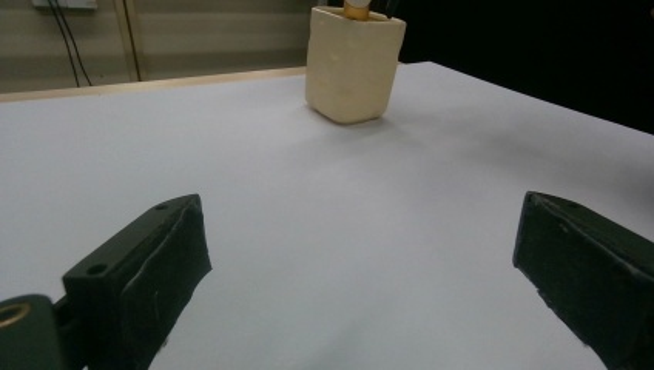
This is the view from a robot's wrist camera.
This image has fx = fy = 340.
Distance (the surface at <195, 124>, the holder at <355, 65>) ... 17.2 centimetres
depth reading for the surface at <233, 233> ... 21.6 centimetres
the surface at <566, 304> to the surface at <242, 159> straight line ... 25.8 centimetres
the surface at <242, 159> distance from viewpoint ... 29.3 centimetres
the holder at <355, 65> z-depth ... 33.3 centimetres
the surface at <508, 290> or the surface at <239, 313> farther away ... the surface at <508, 290>
